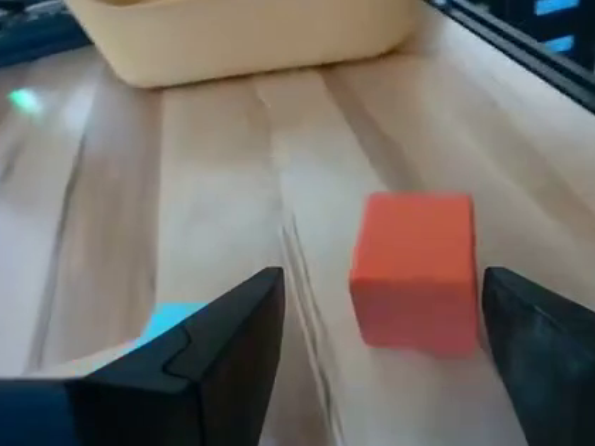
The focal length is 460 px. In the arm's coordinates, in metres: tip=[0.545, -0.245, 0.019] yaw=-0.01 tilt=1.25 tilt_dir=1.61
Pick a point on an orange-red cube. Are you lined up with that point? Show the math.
Orange-red cube: at (415, 289)
Where the gripper would land if lowered straight down: (389, 290)
Error right in the image ≈ 0.006 m
Error up in the image ≈ -0.003 m
Image right, in the arm's axes = (cos(yaw), sin(yaw)) = (cos(-0.01), sin(-0.01)) = (1.000, -0.010)
Image up, in the arm's axes = (-sin(yaw), cos(yaw)) = (0.010, 1.000)
Move = error right × image right + error up × image up = 0.006 × (1.000, -0.010) + (-0.003) × (0.010, 1.000) = (0.006, -0.003) m
New position = tip + move = (0.545, -0.245) + (0.006, -0.003) = (0.551, -0.248) m
Length of the move = √(0.006² + (-0.003)²) = 0.007 m
Lined up (within 0.02 m)? 0.007 < 0.02, so yes
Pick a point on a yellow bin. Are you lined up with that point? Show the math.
Yellow bin: at (247, 10)
Where the gripper would land if lowered straight down: (389, 290)
Error right in the image ≈ -0.058 m
Error up in the image ≈ 0.173 m
Image right, in the arm's axes = (cos(yaw), sin(yaw)) = (cos(-0.01), sin(-0.01)) = (1.000, -0.010)
Image up, in the arm's axes = (-sin(yaw), cos(yaw)) = (0.010, 1.000)
Move = error right × image right + error up × image up = -0.058 × (1.000, -0.010) + 0.173 × (0.010, 1.000) = (-0.056, 0.174) m
New position = tip + move = (0.545, -0.245) + (-0.056, 0.174) = (0.489, -0.071) m
Length of the move = √((-0.056)² + 0.174²) = 0.183 m
Lined up (within 0.02 m)? 0.183 ≥ 0.02, so no
